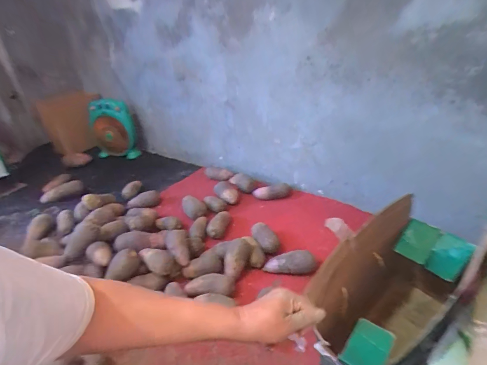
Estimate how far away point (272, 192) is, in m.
1.362
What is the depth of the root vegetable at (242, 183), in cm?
147.2
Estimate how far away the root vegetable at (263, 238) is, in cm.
110.9
